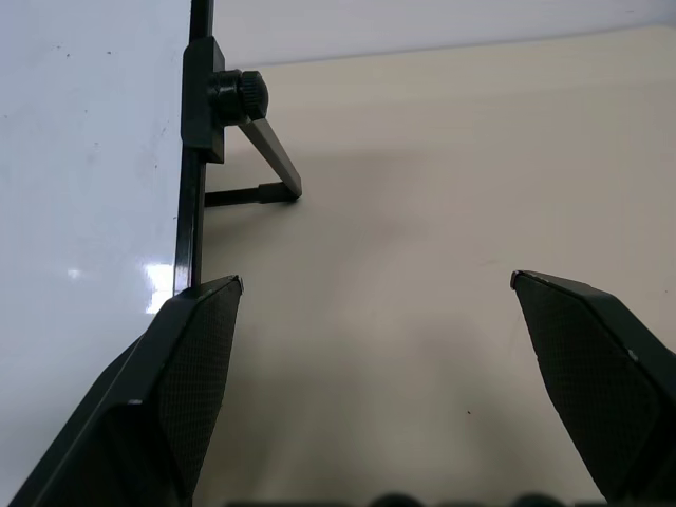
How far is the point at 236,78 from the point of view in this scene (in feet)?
0.410

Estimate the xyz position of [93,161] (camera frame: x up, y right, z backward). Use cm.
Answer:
(2.9, -7.5, -12.9)

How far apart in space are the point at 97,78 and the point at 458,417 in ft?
0.560

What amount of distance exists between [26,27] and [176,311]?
0.138 metres

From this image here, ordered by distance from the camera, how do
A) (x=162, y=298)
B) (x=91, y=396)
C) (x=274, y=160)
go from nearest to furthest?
(x=91, y=396) < (x=162, y=298) < (x=274, y=160)

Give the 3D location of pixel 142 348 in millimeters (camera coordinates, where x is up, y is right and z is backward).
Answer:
(-15, -30, -66)

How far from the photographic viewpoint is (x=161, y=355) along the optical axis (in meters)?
0.064

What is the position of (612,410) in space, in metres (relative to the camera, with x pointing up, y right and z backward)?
(-0.026, 0.047, -0.069)

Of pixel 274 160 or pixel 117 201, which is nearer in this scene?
pixel 117 201

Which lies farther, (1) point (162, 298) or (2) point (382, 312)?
(2) point (382, 312)

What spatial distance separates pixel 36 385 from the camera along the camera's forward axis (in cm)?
11.3

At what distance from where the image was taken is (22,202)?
0.418 ft

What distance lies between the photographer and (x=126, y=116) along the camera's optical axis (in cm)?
13.3

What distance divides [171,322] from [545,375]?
0.079m

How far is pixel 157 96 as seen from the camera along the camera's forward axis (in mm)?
134

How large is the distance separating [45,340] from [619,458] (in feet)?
0.448

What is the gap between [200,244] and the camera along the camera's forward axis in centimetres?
12.2

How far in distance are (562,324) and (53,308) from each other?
0.428 feet

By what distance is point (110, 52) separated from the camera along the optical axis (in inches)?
5.49

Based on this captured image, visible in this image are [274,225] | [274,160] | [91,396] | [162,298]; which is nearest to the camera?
[91,396]

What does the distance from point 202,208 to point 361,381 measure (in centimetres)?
9.3

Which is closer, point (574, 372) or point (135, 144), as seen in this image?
point (574, 372)

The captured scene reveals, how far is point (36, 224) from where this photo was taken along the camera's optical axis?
12.5 cm
